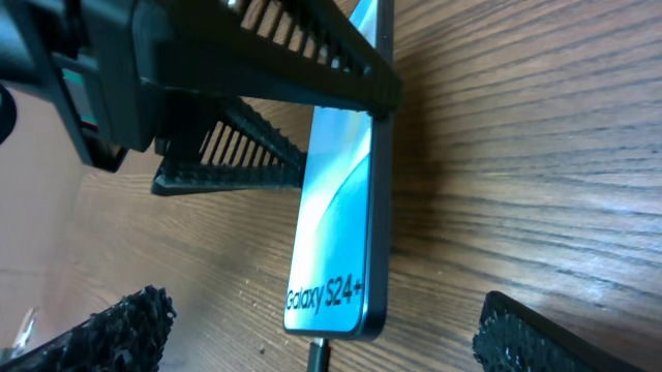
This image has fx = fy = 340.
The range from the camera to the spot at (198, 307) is 29 cm.
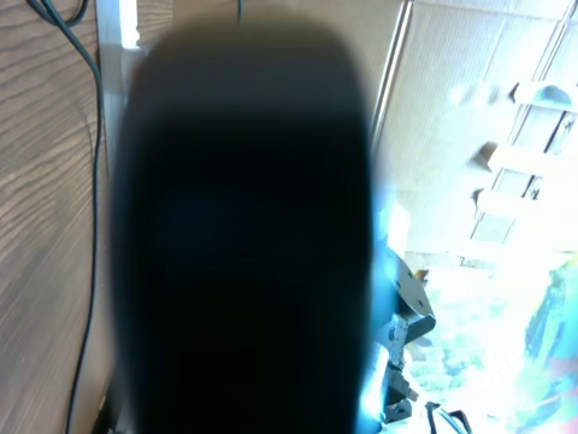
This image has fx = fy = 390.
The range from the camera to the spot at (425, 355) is 125 cm.
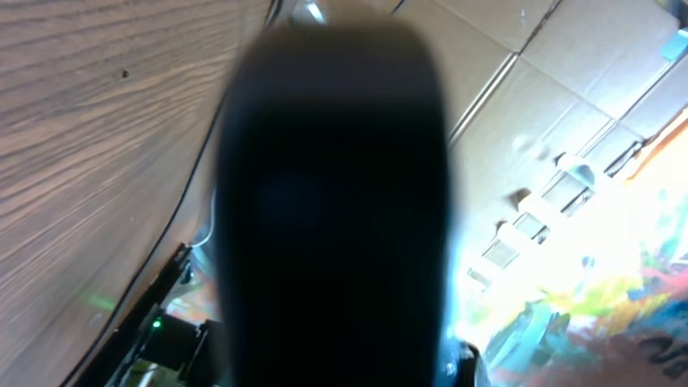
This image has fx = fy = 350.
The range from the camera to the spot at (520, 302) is 119 cm.
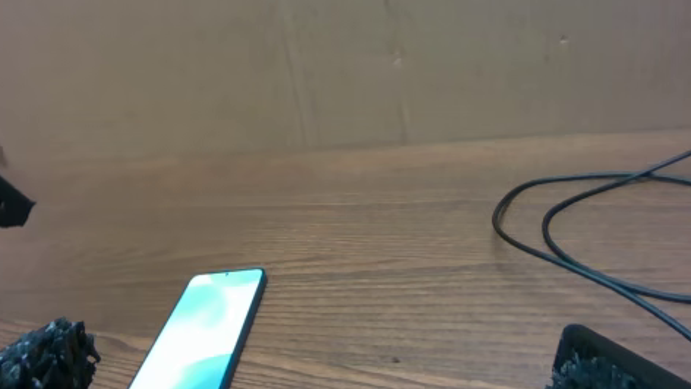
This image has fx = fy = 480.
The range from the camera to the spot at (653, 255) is 37 cm.
